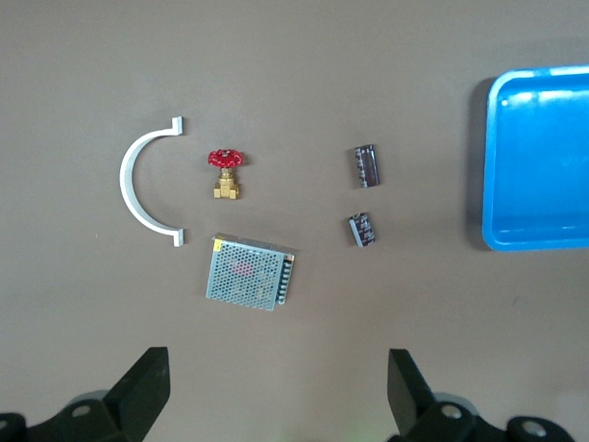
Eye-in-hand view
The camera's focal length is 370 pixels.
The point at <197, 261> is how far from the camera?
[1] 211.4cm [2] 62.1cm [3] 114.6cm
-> 2
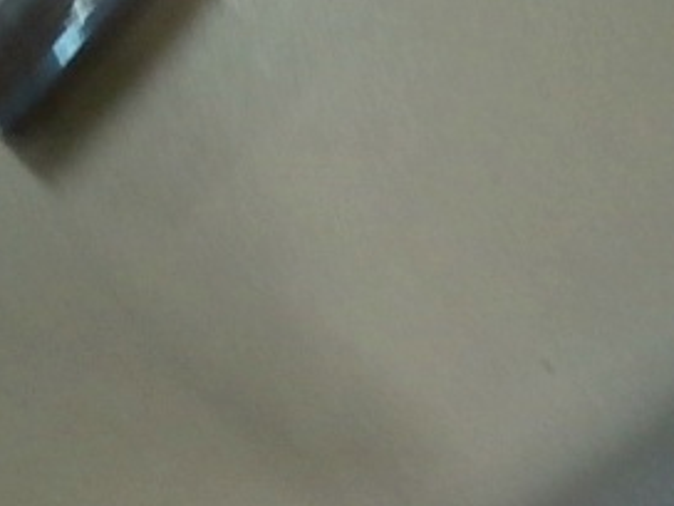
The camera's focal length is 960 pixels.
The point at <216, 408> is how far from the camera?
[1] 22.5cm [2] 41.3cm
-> 1
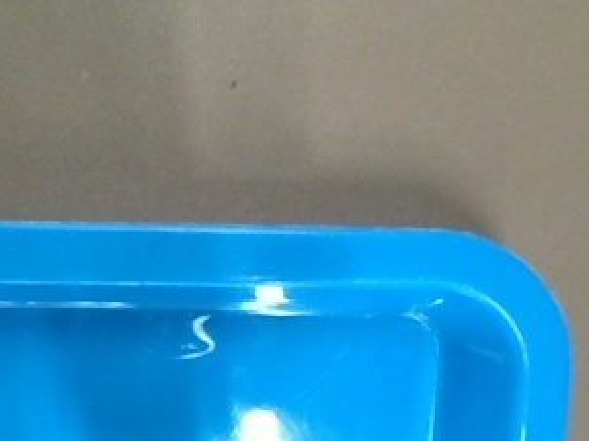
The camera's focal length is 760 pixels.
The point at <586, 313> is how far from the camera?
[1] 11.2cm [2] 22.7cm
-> 2
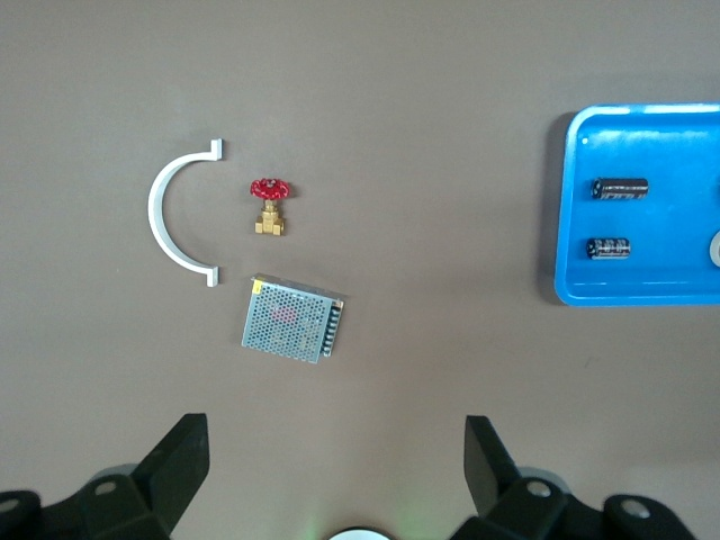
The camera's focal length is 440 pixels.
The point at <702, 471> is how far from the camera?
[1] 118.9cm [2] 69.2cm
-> 2
